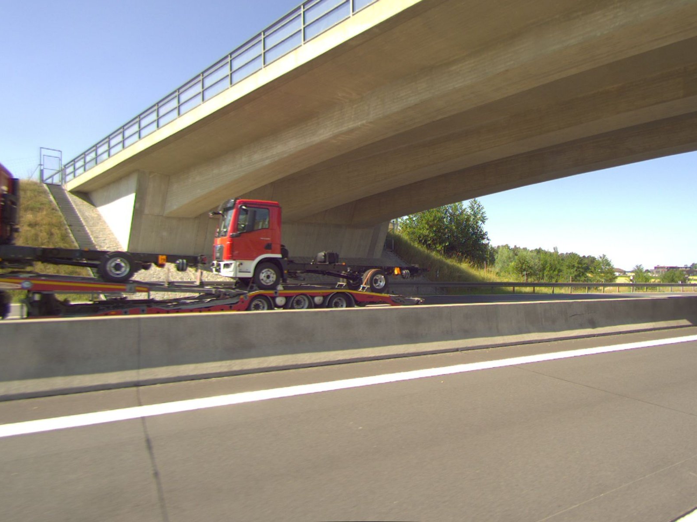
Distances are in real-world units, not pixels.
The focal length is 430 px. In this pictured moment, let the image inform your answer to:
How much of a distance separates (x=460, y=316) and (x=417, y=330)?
1027 millimetres

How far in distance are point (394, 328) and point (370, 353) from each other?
66 cm

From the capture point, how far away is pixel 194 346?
561 cm

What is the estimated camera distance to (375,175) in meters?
20.6

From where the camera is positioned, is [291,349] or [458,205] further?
[458,205]

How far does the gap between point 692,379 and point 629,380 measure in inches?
37.6

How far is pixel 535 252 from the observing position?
251 ft

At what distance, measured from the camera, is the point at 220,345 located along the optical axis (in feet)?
19.1

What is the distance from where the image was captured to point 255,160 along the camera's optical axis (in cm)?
1779

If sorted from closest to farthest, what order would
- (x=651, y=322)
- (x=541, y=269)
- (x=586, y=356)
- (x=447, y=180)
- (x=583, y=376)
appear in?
(x=583, y=376) < (x=586, y=356) < (x=651, y=322) < (x=447, y=180) < (x=541, y=269)

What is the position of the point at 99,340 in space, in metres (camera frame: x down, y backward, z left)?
(0.90, -5.20, 2.91)

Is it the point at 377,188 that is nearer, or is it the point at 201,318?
the point at 201,318

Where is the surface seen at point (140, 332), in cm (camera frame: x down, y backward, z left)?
(84, -539, 253)

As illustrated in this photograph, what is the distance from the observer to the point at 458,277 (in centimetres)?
3072

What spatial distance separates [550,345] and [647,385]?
2.55 meters

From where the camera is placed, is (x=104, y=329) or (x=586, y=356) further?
(x=586, y=356)

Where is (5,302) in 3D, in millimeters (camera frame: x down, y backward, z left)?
(896, -9983, 7618)

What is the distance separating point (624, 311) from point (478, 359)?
6059 mm

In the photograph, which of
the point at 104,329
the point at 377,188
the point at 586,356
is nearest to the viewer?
the point at 104,329

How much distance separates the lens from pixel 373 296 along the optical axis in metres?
14.8

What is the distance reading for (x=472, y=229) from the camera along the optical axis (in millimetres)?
38122

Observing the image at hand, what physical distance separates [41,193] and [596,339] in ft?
41.4

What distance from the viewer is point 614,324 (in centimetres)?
986
